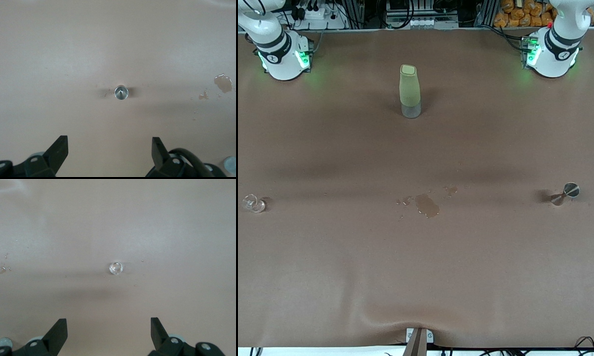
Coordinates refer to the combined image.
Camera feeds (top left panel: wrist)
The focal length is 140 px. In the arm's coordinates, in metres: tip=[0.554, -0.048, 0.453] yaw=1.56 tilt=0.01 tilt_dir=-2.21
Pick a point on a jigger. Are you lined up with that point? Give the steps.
Jigger: at (120, 92)
Spot straight below the gripper: (118, 96)
Gap right in the image ~ 0.012 m
Gap up in the image ~ 0.025 m
Image right, in the arm's axes = (cos(yaw), sin(yaw)) = (cos(1.56), sin(1.56)) = (0.011, 1.000)
Image up, in the arm's axes = (-sin(yaw), cos(yaw)) = (-1.000, 0.011)
Move = gap right * image right + gap up * image up = 0.012 * (0.011, 1.000) + 0.025 * (-1.000, 0.011) = (-0.025, 0.012) m
Goal = tip + move = (0.554, -0.048) + (-0.025, 0.012) = (0.529, -0.036) m
Length of the move = sqrt((-0.025)**2 + 0.012**2) = 0.028 m
Lined up (within 0.02 m)? 0.028 >= 0.02, so no
